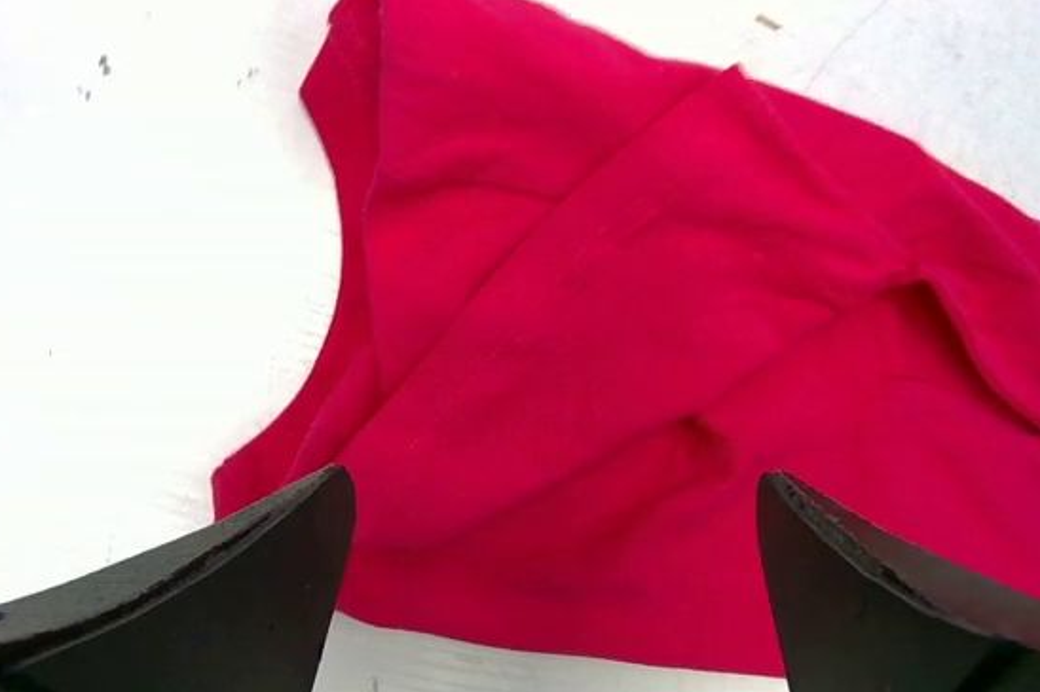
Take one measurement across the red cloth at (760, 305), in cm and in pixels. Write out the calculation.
Real size ≈ 21.5 cm
Endpoints: (679, 665), (807, 101)
Size in the image = √((807 - 679)² + (665 - 101)²) = 578 px
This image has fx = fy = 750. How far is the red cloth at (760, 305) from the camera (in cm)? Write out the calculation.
Depth = focal length × real size / size in the image = 750 × 21.5 / 578 = 27.9 cm
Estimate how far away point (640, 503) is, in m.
0.26
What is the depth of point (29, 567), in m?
0.22
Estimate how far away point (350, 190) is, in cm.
24.3
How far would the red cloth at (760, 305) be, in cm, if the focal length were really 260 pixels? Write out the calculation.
Depth = focal length × real size / size in the image = 260 × 21.5 / 578 = 9.7 cm
